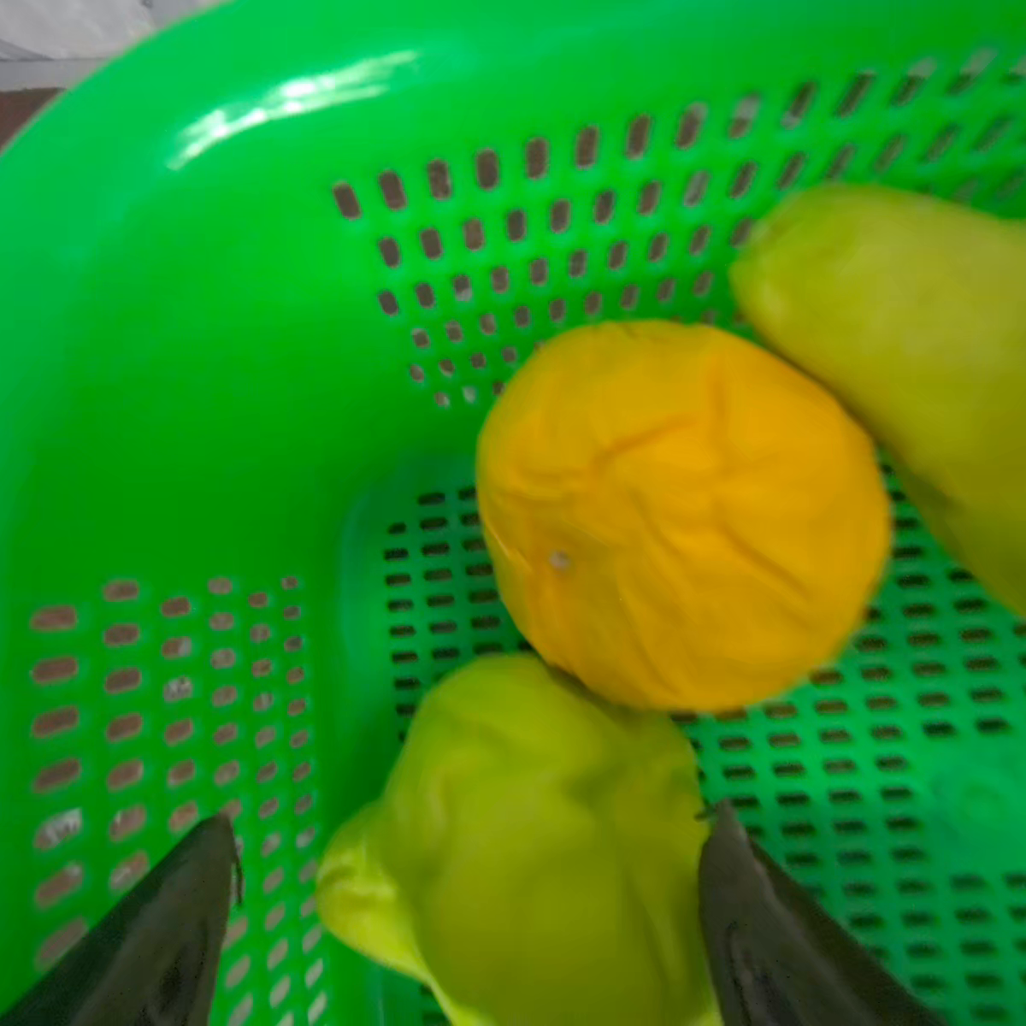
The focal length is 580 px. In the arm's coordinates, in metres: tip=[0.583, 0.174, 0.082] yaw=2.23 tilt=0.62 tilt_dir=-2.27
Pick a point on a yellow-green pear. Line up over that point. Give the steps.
Yellow-green pear: at (532, 844)
Where the gripper would land: (463, 845)
Offset right in the picture ~ 0.011 m
Offset up in the picture ~ 0.005 m
Picture right, in the arm's axes = (cos(yaw), sin(yaw)) = (cos(2.23), sin(2.23)) = (-0.612, 0.790)
Picture up, in the arm's axes = (-sin(yaw), cos(yaw)) = (-0.790, -0.612)
Move = offset right * picture right + offset up * picture up = 0.011 * (-0.612, 0.790) + 0.005 * (-0.790, -0.612) = (-0.011, 0.006) m
Target = tip + move = (0.583, 0.174) + (-0.011, 0.006) = (0.572, 0.180) m
Distance to move = sqrt((-0.011)**2 + 0.006**2) = 0.013 m
Lined up before moving (within 0.02 m)? 0.013 < 0.02, so yes
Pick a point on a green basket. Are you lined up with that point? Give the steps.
Green basket: at (85, 374)
Where the gripper would land: (463, 845)
Offset right in the picture ~ -0.056 m
Offset up in the picture ~ 0.068 m
Picture right, in the arm's axes = (cos(yaw), sin(yaw)) = (cos(2.23), sin(2.23)) = (-0.612, 0.790)
Picture up, in the arm's axes = (-sin(yaw), cos(yaw)) = (-0.790, -0.612)
Move = offset right * picture right + offset up * picture up = -0.056 * (-0.612, 0.790) + 0.068 * (-0.790, -0.612) = (-0.019, -0.086) m
Target = tip + move = (0.583, 0.174) + (-0.019, -0.086) = (0.564, 0.088) m
Distance to move = sqrt((-0.019)**2 + (-0.086)**2) = 0.088 m
Lined up (within 0.02 m)? 0.088 >= 0.02, so no
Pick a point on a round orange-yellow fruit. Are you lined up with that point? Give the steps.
Round orange-yellow fruit: at (680, 516)
Where the gripper would land: (463, 845)
Offset right in the picture ~ 0.034 m
Offset up in the picture ~ 0.050 m
Picture right, in the arm's axes = (cos(yaw), sin(yaw)) = (cos(2.23), sin(2.23)) = (-0.612, 0.790)
Picture up, in the arm's axes = (-sin(yaw), cos(yaw)) = (-0.790, -0.612)
Move = offset right * picture right + offset up * picture up = 0.034 * (-0.612, 0.790) + 0.050 * (-0.790, -0.612) = (-0.060, -0.004) m
Target = tip + move = (0.583, 0.174) + (-0.060, -0.004) = (0.523, 0.170) m
Distance to move = sqrt((-0.060)**2 + (-0.004)**2) = 0.060 m
Lined up (within 0.02 m)? 0.060 >= 0.02, so no
